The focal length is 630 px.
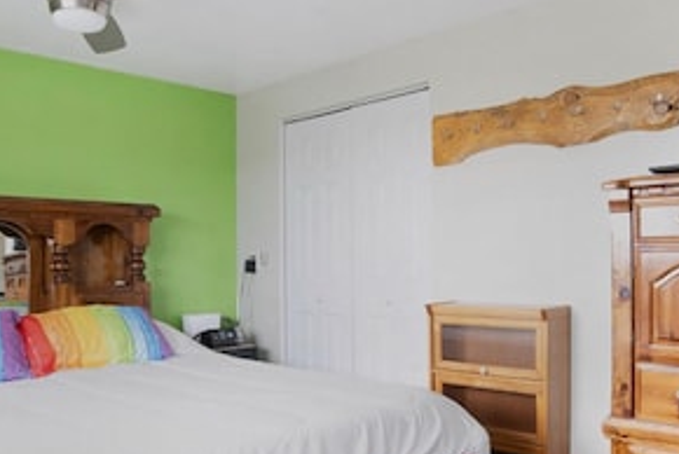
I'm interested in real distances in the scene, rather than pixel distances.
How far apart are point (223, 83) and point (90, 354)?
7.07ft

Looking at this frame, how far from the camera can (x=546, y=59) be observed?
305 cm

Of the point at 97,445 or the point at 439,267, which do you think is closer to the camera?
the point at 97,445

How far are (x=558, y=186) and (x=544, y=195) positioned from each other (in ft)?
0.27

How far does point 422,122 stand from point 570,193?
1.00 meters

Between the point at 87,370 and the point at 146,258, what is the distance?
1.39m

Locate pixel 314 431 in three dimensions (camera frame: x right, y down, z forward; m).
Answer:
(-0.07, 0.60, 1.80)

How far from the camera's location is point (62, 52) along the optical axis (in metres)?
3.74

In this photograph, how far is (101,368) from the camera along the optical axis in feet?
9.61

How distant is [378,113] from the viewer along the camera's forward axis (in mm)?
3847

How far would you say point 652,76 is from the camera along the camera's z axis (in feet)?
8.81

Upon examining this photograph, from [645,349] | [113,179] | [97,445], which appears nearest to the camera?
[97,445]

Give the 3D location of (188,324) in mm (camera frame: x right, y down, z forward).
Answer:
(-1006, 667, 4255)

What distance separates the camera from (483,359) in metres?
2.98

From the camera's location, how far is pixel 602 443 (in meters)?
2.73

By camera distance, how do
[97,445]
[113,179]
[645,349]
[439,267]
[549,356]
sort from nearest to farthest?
[97,445] → [645,349] → [549,356] → [439,267] → [113,179]

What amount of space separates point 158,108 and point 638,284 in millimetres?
3227

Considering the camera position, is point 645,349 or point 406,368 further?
point 406,368

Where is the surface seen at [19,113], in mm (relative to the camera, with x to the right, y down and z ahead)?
(-1795, -624, 3711)

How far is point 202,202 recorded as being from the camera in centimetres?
450

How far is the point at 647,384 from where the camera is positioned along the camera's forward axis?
2.13m

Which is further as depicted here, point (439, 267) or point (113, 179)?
point (113, 179)

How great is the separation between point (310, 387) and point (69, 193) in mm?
2282
